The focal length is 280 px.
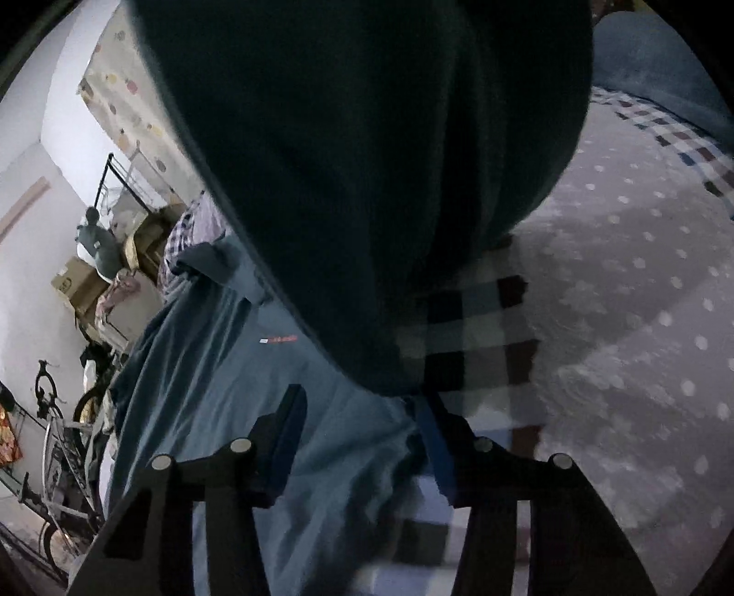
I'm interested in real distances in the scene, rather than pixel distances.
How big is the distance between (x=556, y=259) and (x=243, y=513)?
18.8cm

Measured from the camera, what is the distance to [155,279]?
129.9 cm

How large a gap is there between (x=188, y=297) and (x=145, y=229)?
145.3 cm

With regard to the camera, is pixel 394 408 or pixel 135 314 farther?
pixel 135 314

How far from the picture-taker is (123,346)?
1.062 m

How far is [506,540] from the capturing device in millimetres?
43

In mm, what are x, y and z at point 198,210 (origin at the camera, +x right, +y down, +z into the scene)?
(-517, -336, 733)

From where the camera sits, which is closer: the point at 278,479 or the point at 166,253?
the point at 278,479

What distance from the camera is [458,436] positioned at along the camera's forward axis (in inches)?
3.20

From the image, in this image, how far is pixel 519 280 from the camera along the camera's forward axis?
14.6 cm

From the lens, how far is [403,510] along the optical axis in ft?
0.350

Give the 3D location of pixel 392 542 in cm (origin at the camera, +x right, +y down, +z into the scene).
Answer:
(1.4, 10.2, 9.8)

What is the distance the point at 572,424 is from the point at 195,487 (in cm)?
14.0

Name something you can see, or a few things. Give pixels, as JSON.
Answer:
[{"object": "bicycle", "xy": [60, 431]}, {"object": "blue-teal shirt", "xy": [257, 413]}]

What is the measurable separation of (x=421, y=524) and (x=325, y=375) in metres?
0.116

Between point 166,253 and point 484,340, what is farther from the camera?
point 166,253

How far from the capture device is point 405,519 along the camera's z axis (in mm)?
103

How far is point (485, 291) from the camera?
157mm
